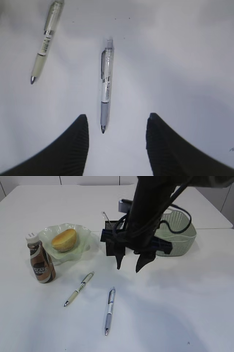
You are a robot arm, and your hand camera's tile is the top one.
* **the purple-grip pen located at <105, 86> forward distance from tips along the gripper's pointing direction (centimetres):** 15.0
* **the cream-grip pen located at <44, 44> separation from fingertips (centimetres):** 21.3
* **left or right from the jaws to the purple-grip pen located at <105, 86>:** left
